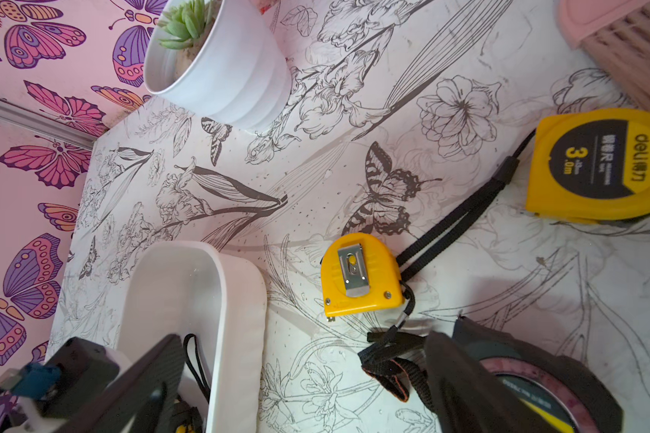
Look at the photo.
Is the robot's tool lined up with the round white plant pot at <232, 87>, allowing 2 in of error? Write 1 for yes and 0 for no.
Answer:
0
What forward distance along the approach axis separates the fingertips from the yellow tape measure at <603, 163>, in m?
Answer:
0.062 m
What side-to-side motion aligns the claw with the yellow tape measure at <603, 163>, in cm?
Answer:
right by 14.9 cm
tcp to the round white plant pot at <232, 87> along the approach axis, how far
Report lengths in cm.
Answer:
19.6 cm
